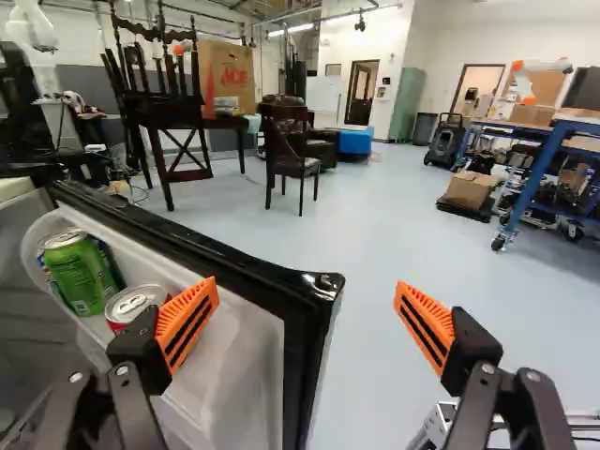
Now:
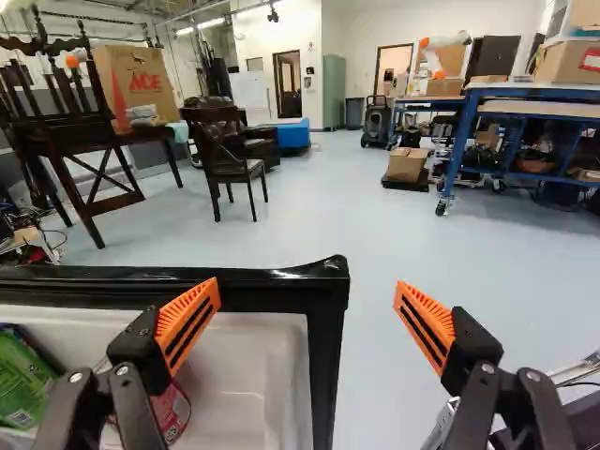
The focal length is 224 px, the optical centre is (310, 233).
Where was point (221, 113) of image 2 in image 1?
[292, 112]
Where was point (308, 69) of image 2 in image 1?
[385, 80]
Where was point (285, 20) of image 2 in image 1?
[371, 30]
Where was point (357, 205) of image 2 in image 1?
[404, 221]
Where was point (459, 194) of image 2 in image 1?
[527, 233]
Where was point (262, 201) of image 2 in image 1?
[310, 198]
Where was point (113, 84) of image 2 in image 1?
[208, 75]
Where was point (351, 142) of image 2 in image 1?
[413, 158]
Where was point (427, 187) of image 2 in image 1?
[488, 217]
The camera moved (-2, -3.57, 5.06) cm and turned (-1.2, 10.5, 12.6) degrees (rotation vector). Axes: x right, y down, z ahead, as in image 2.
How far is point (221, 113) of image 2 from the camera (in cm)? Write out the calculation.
In image 1: (292, 112)
Lens distortion: small
Without the rotation = (292, 112) rotated by (1.2, -10.5, -12.6) degrees = (221, 112)
Parallax in y = 112 - 113 = -1 px, too small to triangulate
Depth by eye ≈ 160.0 cm
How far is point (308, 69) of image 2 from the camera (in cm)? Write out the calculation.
In image 1: (385, 80)
Lens distortion: small
Without the rotation = (385, 80) rotated by (1.2, -10.5, -12.6) degrees = (308, 70)
Parallax in y = 70 - 69 = 1 px, too small to triangulate
Depth by eye ≈ 614.8 cm
